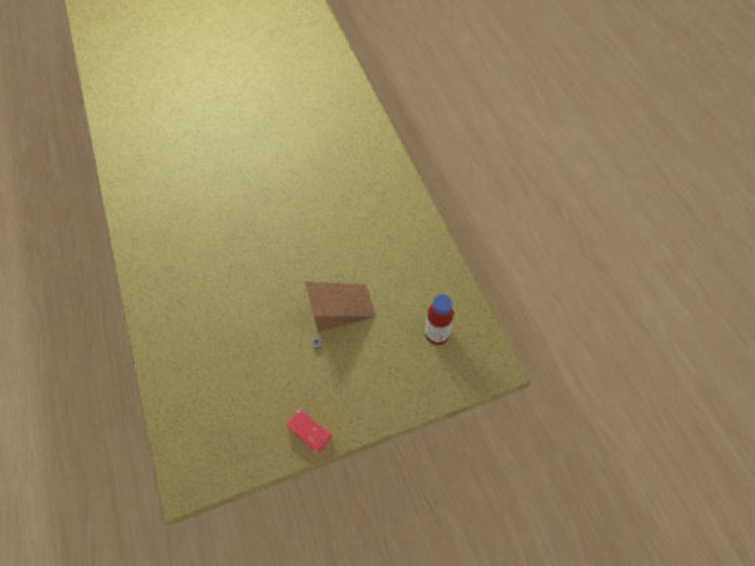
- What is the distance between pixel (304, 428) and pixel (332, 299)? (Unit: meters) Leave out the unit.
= 0.222
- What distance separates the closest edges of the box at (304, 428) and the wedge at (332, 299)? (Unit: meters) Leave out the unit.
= 0.146
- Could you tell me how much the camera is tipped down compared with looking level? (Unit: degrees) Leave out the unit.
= 60
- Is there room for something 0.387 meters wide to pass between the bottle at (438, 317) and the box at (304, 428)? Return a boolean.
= false
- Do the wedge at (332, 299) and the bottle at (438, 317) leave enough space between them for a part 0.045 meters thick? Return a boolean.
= true
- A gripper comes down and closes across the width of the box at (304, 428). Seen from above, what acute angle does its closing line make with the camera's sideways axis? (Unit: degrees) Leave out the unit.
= 49
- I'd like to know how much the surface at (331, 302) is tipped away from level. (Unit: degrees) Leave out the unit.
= 31
